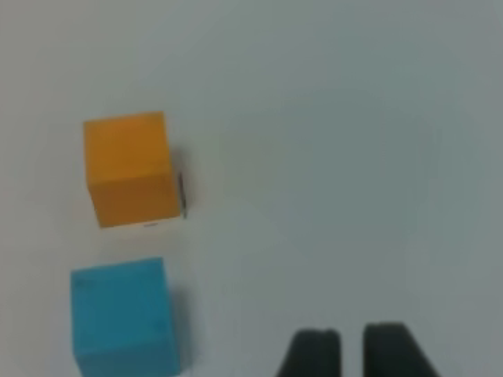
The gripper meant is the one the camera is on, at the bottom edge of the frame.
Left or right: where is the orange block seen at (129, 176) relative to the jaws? Left.
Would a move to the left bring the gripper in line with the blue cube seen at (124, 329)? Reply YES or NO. YES.
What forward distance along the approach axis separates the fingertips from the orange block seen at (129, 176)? Around 10.9 inches.
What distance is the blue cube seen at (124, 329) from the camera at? Around 14.2 inches.
